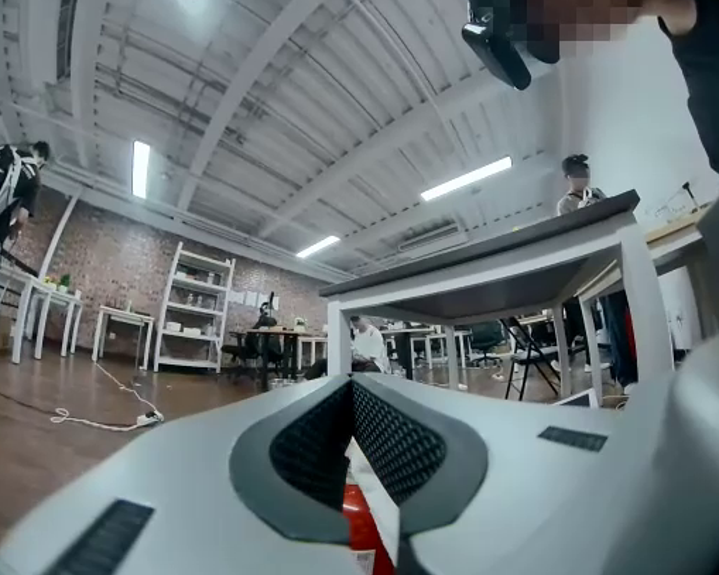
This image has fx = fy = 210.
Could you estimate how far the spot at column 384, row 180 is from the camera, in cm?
314 centimeters

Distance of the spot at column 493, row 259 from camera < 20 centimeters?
no

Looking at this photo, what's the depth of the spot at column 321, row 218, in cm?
417 centimeters

